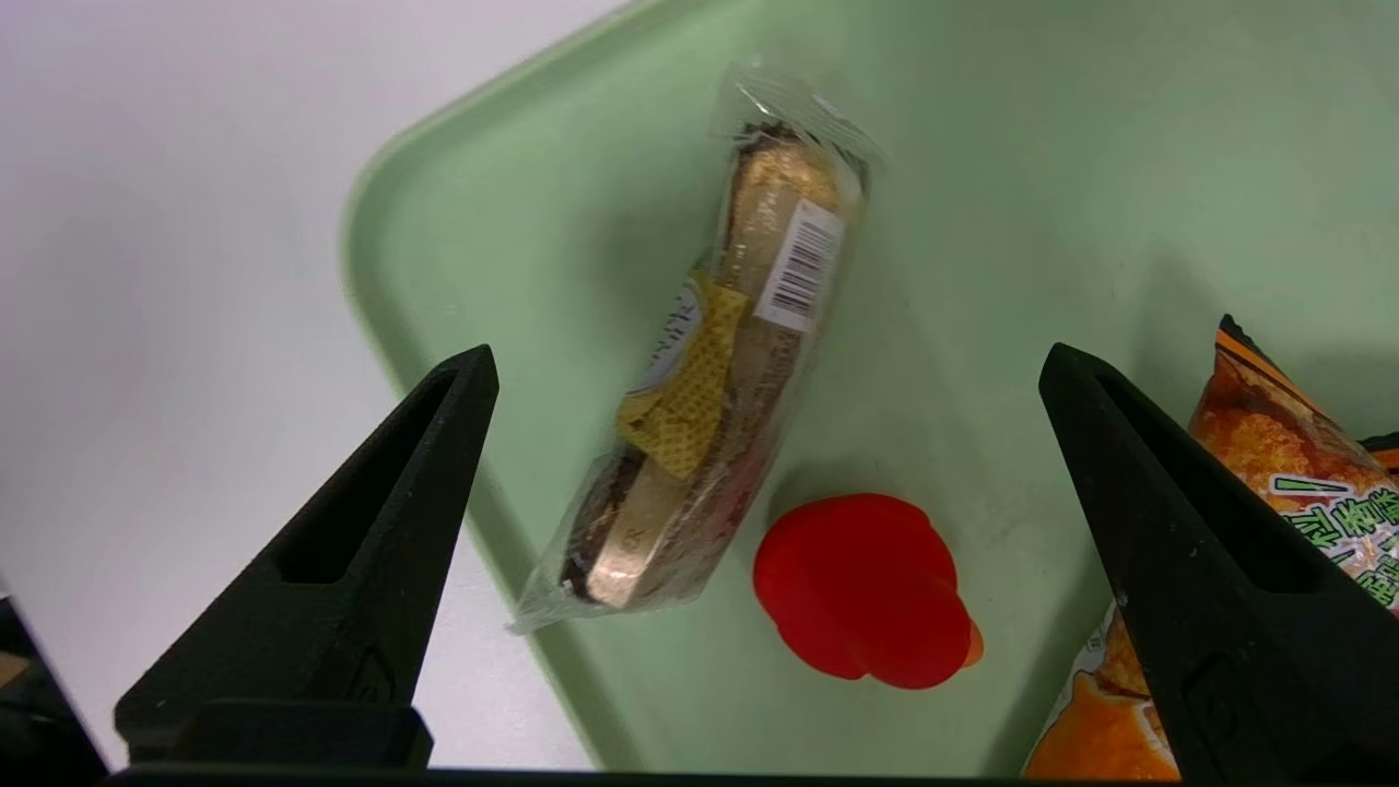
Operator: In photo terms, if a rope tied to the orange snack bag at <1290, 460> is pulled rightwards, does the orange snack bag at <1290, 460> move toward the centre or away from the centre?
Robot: Away from the centre
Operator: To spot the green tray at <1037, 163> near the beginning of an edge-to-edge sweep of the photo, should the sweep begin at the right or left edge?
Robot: Right
